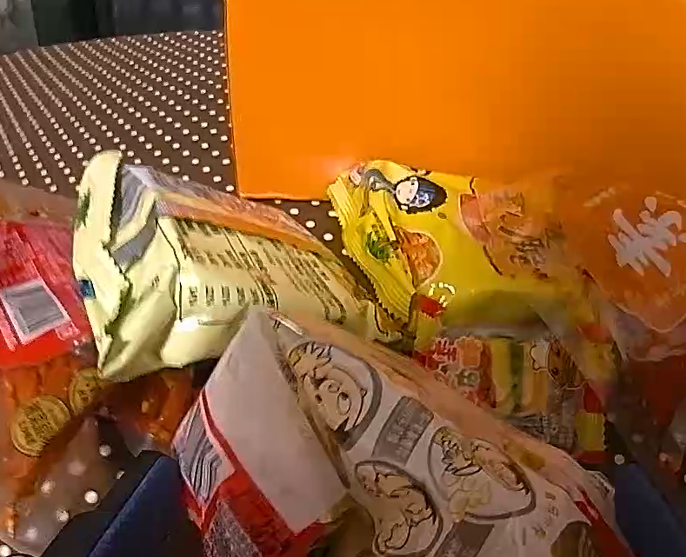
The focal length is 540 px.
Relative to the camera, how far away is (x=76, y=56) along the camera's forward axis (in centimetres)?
40.4

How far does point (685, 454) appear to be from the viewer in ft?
0.475

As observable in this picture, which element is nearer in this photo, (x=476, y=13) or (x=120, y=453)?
(x=120, y=453)

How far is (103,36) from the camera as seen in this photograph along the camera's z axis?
23.24 inches

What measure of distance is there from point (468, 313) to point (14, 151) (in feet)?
0.947

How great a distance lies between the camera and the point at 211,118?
0.301 metres

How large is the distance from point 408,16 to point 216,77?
0.664 feet

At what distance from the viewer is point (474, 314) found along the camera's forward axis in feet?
0.535

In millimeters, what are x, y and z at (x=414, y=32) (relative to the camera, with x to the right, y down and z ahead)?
(25, -94, 187)

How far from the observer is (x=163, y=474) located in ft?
0.331

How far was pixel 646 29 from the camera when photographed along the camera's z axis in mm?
173

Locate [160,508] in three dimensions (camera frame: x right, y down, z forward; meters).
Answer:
(-0.038, 0.045, 0.096)

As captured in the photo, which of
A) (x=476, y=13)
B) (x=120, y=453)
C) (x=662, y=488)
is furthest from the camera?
(x=476, y=13)

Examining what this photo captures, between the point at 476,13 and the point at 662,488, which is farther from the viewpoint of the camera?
the point at 476,13

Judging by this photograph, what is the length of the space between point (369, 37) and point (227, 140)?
0.117 m

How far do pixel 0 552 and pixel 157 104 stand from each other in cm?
27.4

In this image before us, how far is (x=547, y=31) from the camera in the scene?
180 millimetres

